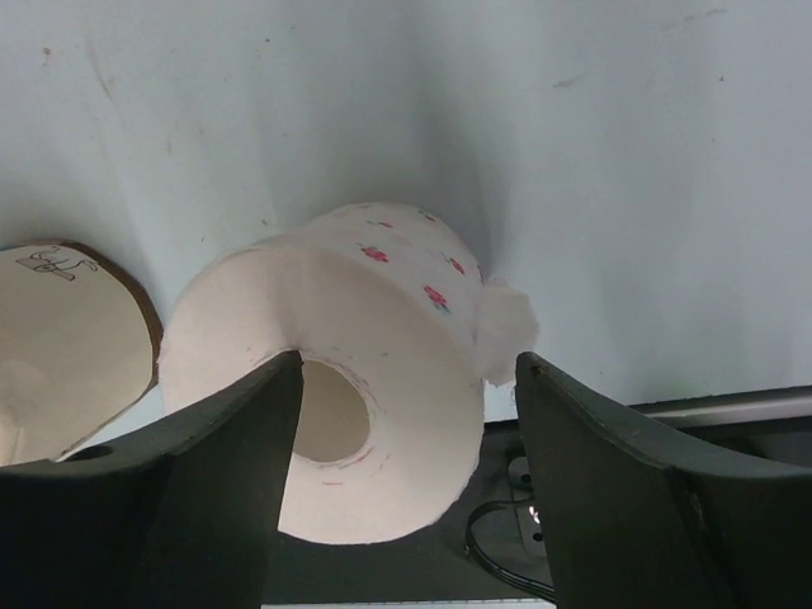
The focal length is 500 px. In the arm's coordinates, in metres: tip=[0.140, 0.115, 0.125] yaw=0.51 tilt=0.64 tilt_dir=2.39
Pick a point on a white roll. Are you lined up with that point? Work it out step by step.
White roll: at (373, 291)
Going straight down, the gripper lands at: (404, 364)
Gap right in the image: about -0.009 m
Gap up in the image: about 0.023 m
Image right, in the arm's axes = (cos(yaw), sin(yaw)) = (cos(0.51), sin(0.51)) = (0.873, 0.488)
Image up, in the arm's axes = (-sin(yaw), cos(yaw)) = (-0.488, 0.873)
Move = gap right * image right + gap up * image up = -0.009 * (0.873, 0.488) + 0.023 * (-0.488, 0.873) = (-0.019, 0.016) m
New position = tip + move = (0.140, 0.115) + (-0.019, 0.016) = (0.121, 0.131) m
Length of the move = sqrt((-0.019)^2 + 0.016^2) = 0.025 m
Lined up (within 0.02 m)? 0.025 >= 0.02, so no
